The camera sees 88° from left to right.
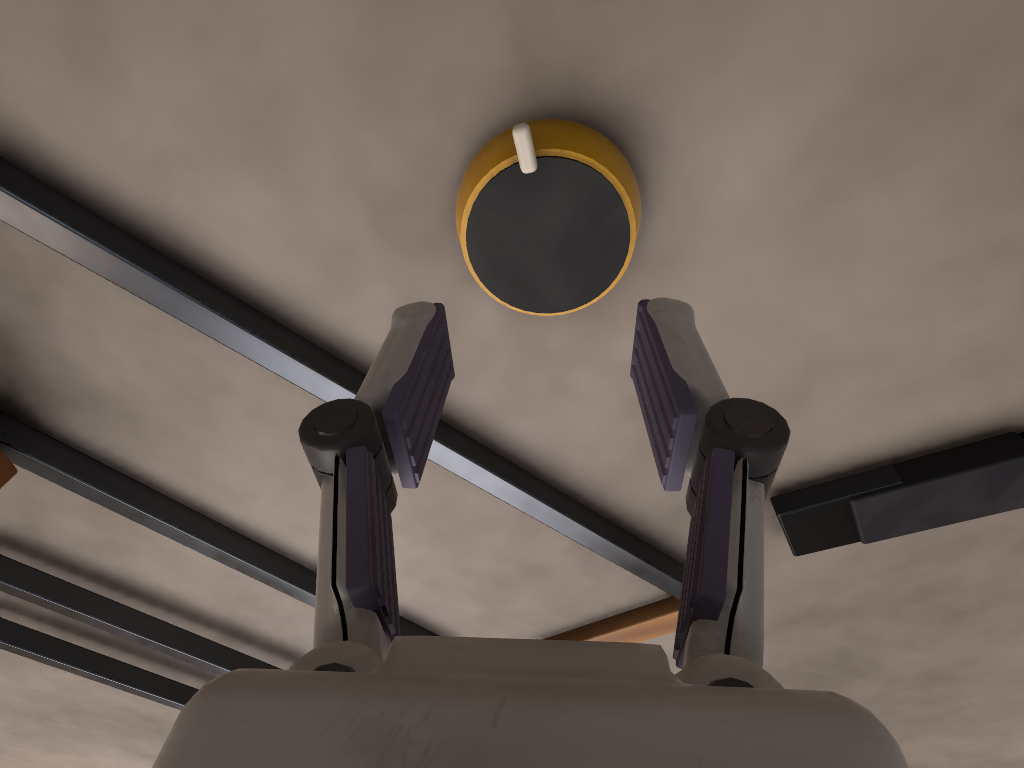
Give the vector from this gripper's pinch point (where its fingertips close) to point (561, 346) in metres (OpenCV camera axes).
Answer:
(0.018, -0.015, 0.139)

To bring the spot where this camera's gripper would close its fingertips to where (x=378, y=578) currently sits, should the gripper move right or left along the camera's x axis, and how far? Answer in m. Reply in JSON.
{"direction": "left", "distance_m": 0.028}

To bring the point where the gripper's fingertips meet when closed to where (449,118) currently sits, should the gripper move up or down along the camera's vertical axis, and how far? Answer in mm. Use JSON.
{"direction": "up", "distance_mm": 100}

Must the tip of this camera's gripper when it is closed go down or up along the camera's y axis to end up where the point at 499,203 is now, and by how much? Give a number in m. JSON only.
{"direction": "up", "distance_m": 0.065}

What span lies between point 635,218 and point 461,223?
69mm

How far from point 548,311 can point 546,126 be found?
73mm

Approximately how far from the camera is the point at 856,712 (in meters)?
0.049

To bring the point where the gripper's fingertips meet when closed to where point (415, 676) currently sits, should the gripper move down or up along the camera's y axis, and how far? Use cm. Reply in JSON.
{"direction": "down", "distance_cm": 3.5}

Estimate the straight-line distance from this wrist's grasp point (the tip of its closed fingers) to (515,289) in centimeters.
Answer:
9.7

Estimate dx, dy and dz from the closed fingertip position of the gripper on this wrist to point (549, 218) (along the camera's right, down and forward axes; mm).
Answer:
(7, -60, 70)

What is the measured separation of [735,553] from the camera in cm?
7.8

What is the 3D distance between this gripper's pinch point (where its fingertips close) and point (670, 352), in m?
0.034

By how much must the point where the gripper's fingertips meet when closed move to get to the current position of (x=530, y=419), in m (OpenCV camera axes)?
(0.004, 0.025, 0.172)

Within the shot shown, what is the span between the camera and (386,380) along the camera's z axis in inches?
4.47

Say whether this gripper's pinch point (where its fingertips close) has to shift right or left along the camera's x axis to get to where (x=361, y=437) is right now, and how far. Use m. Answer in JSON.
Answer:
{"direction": "left", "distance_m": 0.036}

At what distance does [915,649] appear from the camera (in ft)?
1.474

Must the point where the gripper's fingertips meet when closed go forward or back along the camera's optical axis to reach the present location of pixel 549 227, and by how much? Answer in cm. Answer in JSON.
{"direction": "forward", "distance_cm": 7.2}

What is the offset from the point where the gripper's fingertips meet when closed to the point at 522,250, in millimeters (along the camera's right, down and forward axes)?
(-3, -49, 79)

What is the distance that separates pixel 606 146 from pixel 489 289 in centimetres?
7.2

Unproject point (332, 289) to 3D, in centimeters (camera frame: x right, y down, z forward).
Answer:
(-8.8, -4.7, 26.1)
